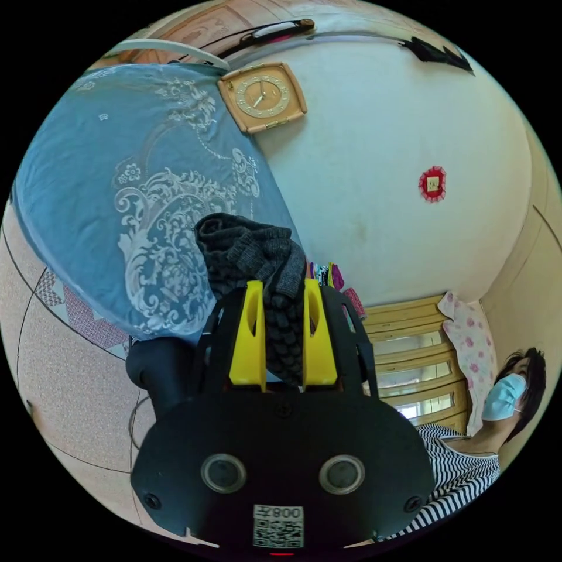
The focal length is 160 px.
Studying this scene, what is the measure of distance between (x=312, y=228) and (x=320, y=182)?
40.6 centimetres

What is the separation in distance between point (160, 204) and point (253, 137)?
874mm

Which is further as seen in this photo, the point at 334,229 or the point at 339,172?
the point at 334,229

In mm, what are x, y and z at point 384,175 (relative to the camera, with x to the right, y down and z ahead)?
(721, -773, 878)

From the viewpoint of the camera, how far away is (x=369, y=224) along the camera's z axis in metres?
1.225

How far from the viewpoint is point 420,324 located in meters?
1.712

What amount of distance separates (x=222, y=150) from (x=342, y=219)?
103.9 centimetres

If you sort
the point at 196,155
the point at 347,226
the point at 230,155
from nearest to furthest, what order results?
the point at 196,155 < the point at 230,155 < the point at 347,226

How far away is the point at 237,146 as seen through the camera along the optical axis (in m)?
0.622

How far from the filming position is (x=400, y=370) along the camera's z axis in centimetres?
153.0

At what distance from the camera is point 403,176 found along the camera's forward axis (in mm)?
835

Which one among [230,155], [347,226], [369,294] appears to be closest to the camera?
[230,155]

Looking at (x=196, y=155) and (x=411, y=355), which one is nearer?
(x=196, y=155)

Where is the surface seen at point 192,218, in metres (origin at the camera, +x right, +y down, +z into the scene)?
(-0.246, -0.185, 0.393)

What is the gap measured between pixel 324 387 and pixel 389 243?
1659 mm

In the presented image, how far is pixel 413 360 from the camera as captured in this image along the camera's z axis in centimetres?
151.5

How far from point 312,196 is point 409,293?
6.102 ft

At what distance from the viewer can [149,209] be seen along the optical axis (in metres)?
0.270

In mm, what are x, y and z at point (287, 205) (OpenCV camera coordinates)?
(42, -625, 1208)

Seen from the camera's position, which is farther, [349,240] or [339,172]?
[349,240]

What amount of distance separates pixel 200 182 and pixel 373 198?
3.867 feet

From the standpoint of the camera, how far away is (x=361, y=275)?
173.5 cm

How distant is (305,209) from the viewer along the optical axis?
1.216m
